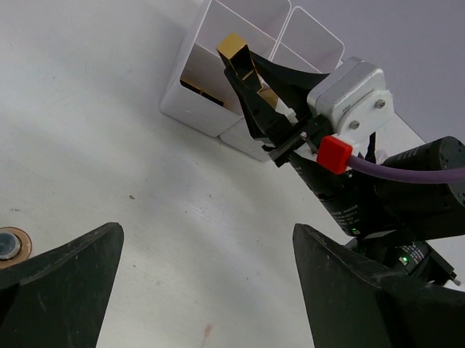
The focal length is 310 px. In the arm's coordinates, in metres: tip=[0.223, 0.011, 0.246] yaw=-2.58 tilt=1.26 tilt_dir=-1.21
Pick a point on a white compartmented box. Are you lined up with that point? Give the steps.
White compartmented box: pixel (286, 36)
Where the gripper would land if it went straight down: (103, 266)
Offset right in the picture ≈ 0.184 m
Offset up in the picture ≈ 0.312 m
Picture right, in the arm's axes = (cos(yaw), sin(yaw)) = (cos(-2.58), sin(-2.58)) = (-0.846, -0.533)
Picture up, in the arm's axes = (-sin(yaw), cos(yaw)) = (0.533, -0.846)
Move = offset right * picture right + offset up * picture up = 0.184 * (-0.846, -0.533) + 0.312 * (0.533, -0.846) = (0.011, -0.362) m
Goal = tip + move = (0.223, 0.011) + (0.011, -0.362) = (0.234, -0.351) m
Length of the move = sqrt(0.011^2 + (-0.362)^2) = 0.362 m
Lined up (within 0.02 m)? 0.362 >= 0.02, so no
